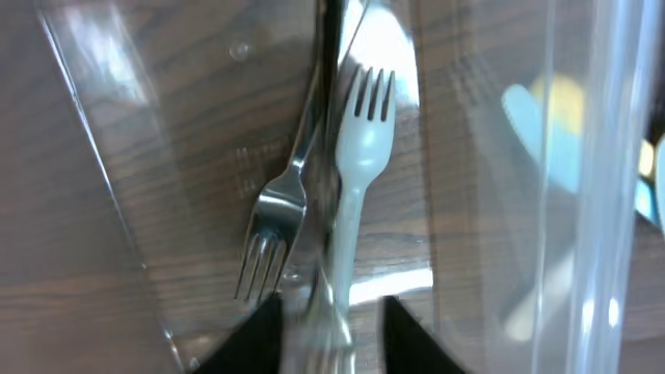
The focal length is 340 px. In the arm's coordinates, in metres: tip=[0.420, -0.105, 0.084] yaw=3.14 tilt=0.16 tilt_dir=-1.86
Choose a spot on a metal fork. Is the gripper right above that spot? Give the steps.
Metal fork: at (272, 223)
Spot straight below the gripper: (325, 207)
Gap right in the picture: about -0.026 m
Gap up in the picture: about -0.006 m
Picture right, in the arm's axes = (cos(yaw), sin(yaw)) = (cos(3.14), sin(3.14)) = (-1.000, 0.002)
Picture up, in the arm's axes = (-sin(yaw), cos(yaw)) = (-0.002, -1.000)
Move = gap right * picture right + gap up * picture up = -0.026 * (-1.000, 0.002) + (-0.006) * (-0.002, -1.000) = (0.026, 0.006) m
New position = tip + move = (0.420, -0.105) + (0.026, 0.006) = (0.446, -0.099) m
Distance to move = sqrt(0.026^2 + 0.006^2) = 0.027 m
Lined up (within 0.02 m)? 0.027 >= 0.02, so no
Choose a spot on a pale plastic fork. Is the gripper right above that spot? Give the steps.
Pale plastic fork: at (364, 145)
Spot straight below the gripper: (325, 207)
Gap right in the picture: about 0.017 m
Gap up in the picture: about 0.035 m
Picture right, in the arm's axes = (cos(yaw), sin(yaw)) = (cos(3.14), sin(3.14)) = (-1.000, 0.002)
Picture up, in the arm's axes = (-sin(yaw), cos(yaw)) = (-0.002, -1.000)
Move = gap right * picture right + gap up * picture up = 0.017 * (-1.000, 0.002) + 0.035 * (-0.002, -1.000) = (-0.017, -0.035) m
New position = tip + move = (0.420, -0.105) + (-0.017, -0.035) = (0.403, -0.140) m
Distance to move = sqrt((-0.017)^2 + (-0.035)^2) = 0.039 m
Lined up (within 0.02 m)? 0.039 >= 0.02, so no
